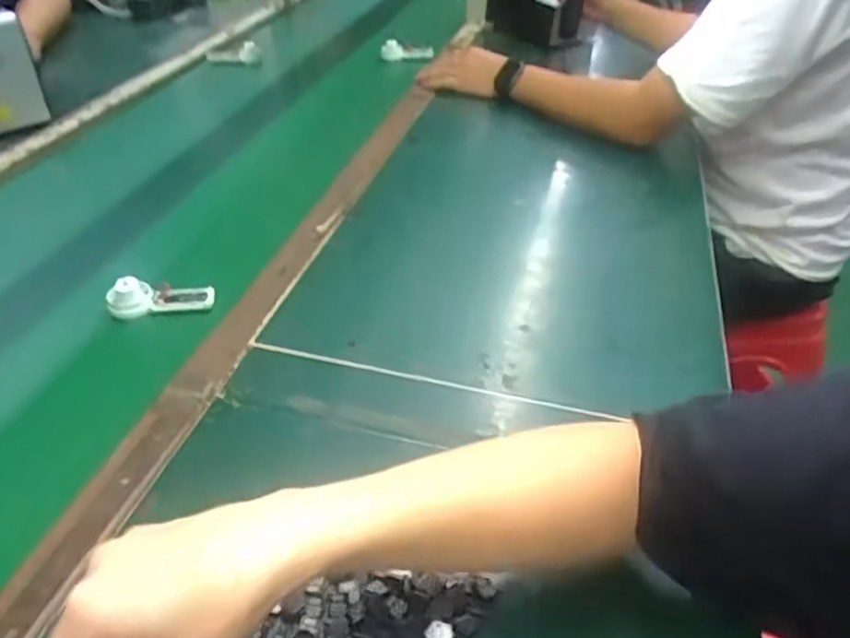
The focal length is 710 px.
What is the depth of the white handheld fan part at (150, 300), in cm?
64.6
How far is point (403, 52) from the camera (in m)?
1.17
